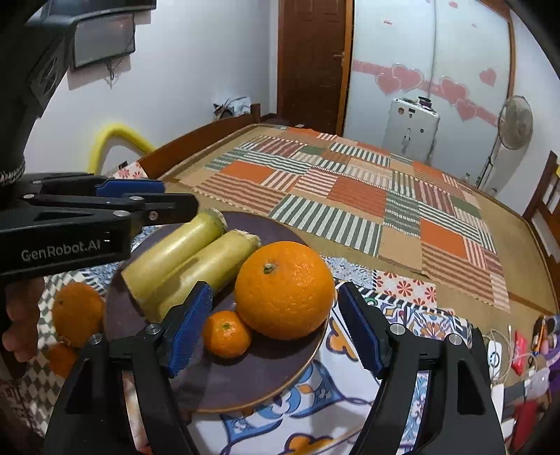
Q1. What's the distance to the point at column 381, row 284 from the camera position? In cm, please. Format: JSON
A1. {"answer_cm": 40.4}

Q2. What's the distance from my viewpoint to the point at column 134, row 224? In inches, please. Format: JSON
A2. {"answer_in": 3.3}

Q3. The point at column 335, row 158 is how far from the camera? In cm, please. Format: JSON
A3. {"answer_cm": 83.8}

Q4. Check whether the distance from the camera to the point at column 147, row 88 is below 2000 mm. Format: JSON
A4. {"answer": true}

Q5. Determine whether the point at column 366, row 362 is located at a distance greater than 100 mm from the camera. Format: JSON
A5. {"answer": false}

